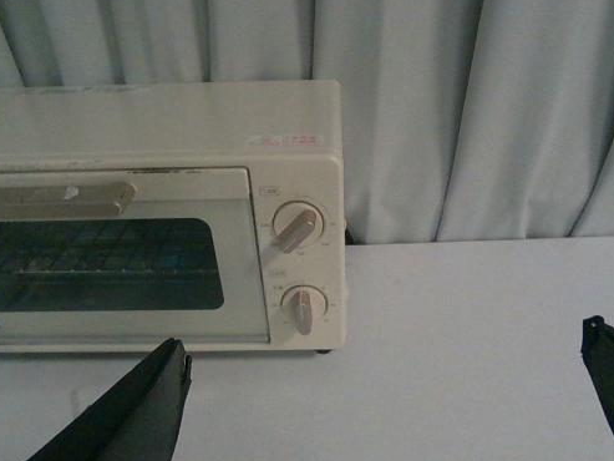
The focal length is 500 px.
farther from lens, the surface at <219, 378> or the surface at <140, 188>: surface at <219, 378>
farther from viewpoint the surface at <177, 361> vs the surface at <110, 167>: surface at <110, 167>
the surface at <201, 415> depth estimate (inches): 16
